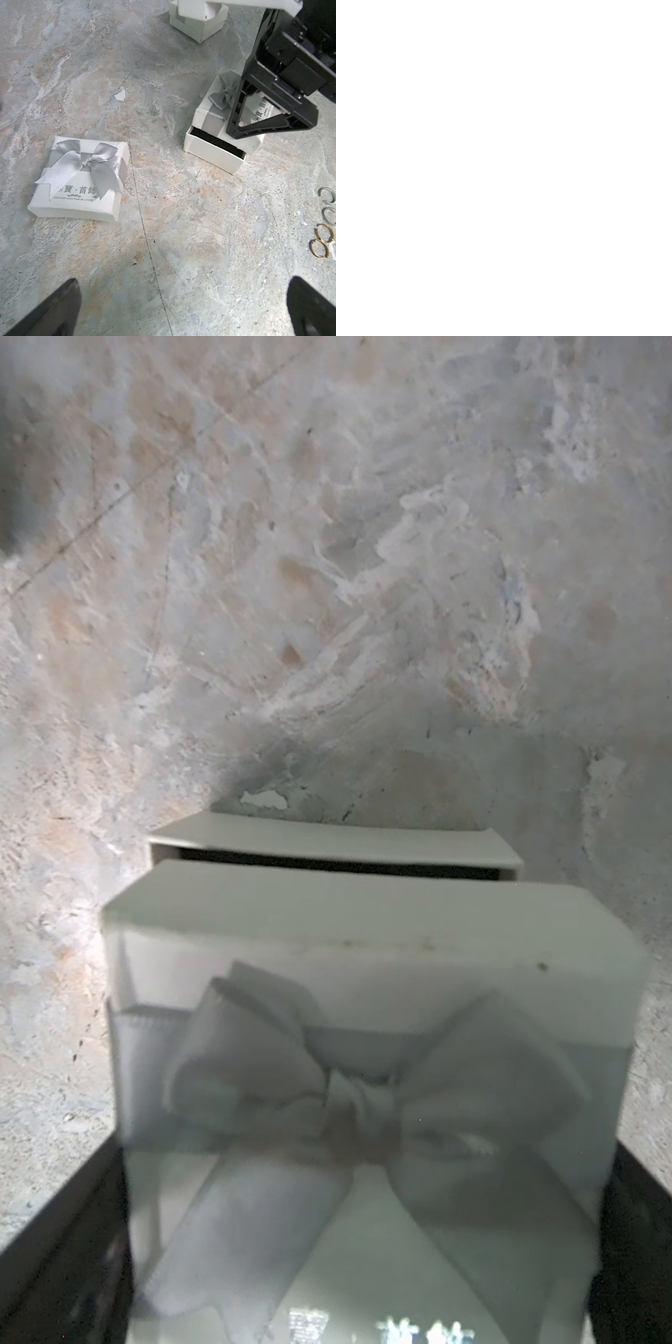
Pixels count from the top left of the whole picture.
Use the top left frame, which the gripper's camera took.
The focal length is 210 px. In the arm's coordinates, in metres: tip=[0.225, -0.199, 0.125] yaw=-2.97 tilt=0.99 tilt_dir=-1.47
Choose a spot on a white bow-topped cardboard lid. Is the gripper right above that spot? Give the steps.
White bow-topped cardboard lid: pixel (209, 115)
Spot straight below the gripper: (172, 288)
Offset right in the image ≈ 0.034 m
Offset up in the image ≈ 0.151 m
Image right, in the arm's axes = (cos(yaw), sin(yaw)) = (cos(-2.97), sin(-2.97)) = (-0.985, -0.171)
Image up, in the arm's axes = (-sin(yaw), cos(yaw)) = (0.171, -0.985)
Move = offset right × image right + offset up × image up = 0.034 × (-0.985, -0.171) + 0.151 × (0.171, -0.985) = (-0.008, -0.155) m
Target = tip + move = (0.225, -0.199) + (-0.008, -0.155) = (0.217, -0.354) m
Length of the move = √((-0.008)² + (-0.155)²) = 0.155 m
Lined up (within 0.02 m)? 0.155 ≥ 0.02, so no
